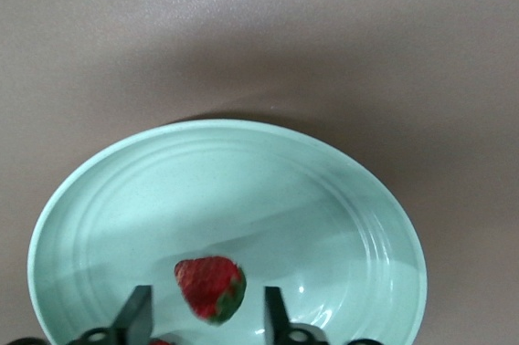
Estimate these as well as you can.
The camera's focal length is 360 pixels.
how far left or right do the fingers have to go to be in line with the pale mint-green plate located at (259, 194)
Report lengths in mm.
25 mm right, approximately.

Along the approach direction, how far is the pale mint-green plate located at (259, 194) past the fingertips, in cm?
Around 1.6 cm forward.

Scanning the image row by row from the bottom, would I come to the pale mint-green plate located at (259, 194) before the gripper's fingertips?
No.

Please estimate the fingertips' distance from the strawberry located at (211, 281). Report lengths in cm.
1.1 cm.

